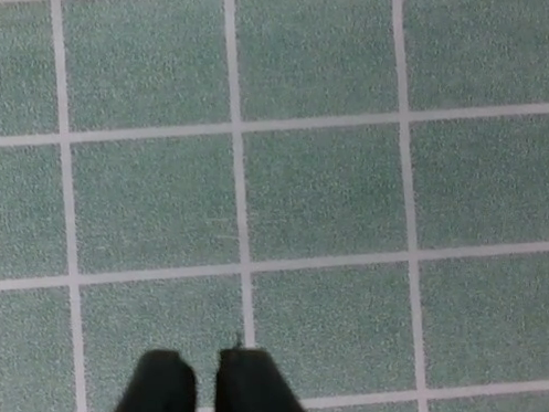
What distance is the spot at pixel x=335, y=313 from the camera at? A rough figure will do.
~28 centimetres
Work out which of the spot at pixel x=275, y=386 and the spot at pixel x=488, y=88 is closer to the camera.
The spot at pixel x=275, y=386
Has the spot at pixel x=103, y=232 got more than 10 centimetres of space between it and the camera? Yes or no?
Yes
distance camera the spot at pixel x=69, y=229
A rough figure will do.
~27 centimetres
Does the spot at pixel x=408, y=333 sit beyond the 70 centimetres mark from the camera? Yes or no?
No
Estimate the distance between the camera and the spot at pixel x=532, y=21. A rough figure will do.
~29 centimetres
